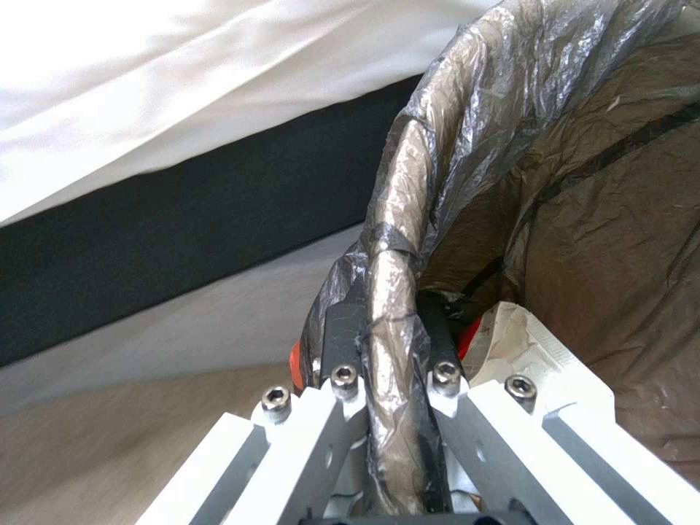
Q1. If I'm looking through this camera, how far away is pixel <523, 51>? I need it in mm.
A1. about 139 mm

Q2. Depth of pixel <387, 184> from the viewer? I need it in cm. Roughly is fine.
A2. about 12 cm

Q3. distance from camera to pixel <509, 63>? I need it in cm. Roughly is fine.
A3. about 14 cm

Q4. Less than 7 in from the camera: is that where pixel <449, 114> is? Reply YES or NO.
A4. YES

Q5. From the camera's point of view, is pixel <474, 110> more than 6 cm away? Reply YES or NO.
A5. YES

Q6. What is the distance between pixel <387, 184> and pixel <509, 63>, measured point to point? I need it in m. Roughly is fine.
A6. about 0.06 m

